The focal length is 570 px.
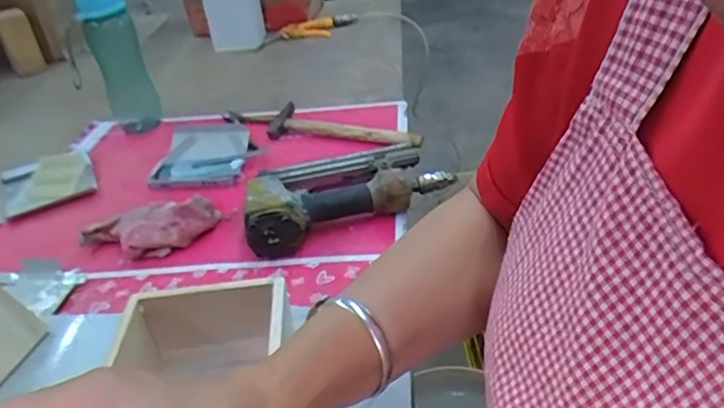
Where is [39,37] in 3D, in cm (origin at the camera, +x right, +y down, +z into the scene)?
(-80.5, -41.6, 141.2)

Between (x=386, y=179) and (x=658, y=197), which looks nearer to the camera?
(x=658, y=197)

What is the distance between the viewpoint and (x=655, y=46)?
213 mm

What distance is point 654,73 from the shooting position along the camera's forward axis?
0.212 metres

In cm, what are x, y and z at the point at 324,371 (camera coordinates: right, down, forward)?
(-1.9, 8.6, 29.2)

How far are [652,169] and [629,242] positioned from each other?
0.091 feet

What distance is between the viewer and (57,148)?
4.753 ft

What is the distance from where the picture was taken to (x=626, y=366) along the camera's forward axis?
20.2 cm

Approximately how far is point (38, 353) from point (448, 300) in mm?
415

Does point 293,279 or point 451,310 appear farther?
point 293,279

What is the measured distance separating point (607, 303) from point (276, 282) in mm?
293

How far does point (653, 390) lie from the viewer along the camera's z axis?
193 mm

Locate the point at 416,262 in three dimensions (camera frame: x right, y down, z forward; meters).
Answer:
(0.035, 0.037, 0.362)

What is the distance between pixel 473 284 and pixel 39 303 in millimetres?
521

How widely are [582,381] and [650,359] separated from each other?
0.026 meters

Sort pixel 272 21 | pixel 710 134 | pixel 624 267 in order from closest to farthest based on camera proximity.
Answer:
pixel 710 134 → pixel 624 267 → pixel 272 21

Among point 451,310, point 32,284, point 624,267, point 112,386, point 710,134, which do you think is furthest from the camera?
point 32,284

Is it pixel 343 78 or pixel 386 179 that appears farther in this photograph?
pixel 343 78

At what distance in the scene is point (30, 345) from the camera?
1.748 feet

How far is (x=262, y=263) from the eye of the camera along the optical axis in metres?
0.632

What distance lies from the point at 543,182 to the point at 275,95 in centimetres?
85.1

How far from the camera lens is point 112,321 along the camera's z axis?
57.8 cm

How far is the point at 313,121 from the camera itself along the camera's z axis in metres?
0.893
